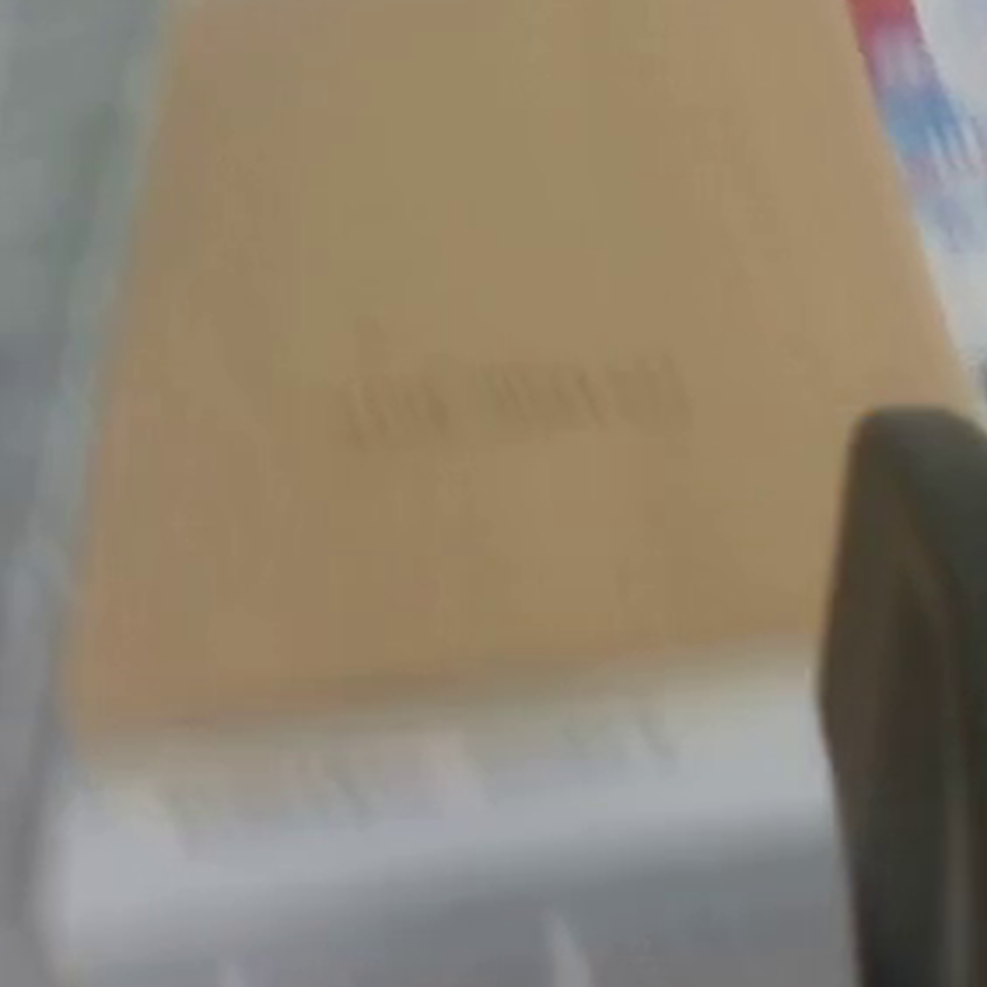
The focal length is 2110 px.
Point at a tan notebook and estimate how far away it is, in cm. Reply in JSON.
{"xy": [523, 288], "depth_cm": 36.8}
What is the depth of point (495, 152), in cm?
40.1
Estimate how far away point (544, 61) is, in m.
0.42
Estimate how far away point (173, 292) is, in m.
0.40
